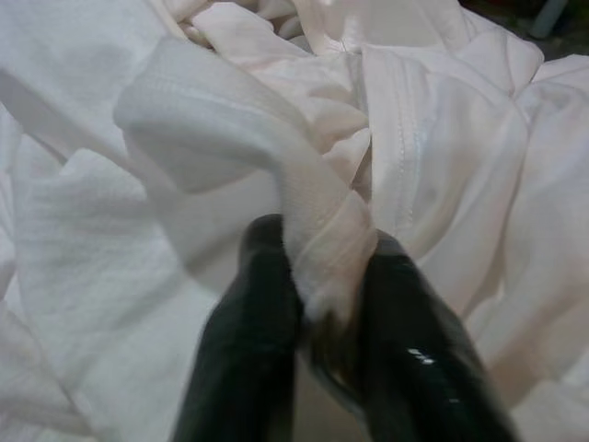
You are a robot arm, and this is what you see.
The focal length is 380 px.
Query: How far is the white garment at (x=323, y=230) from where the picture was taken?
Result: About 63 mm.
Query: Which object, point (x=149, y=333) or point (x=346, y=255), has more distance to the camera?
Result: Point (x=149, y=333).
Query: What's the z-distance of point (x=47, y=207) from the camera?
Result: About 107 mm.
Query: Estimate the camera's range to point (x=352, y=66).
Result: About 137 mm.
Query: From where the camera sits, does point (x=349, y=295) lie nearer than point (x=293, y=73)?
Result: Yep.
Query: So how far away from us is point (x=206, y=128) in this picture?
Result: About 72 mm.
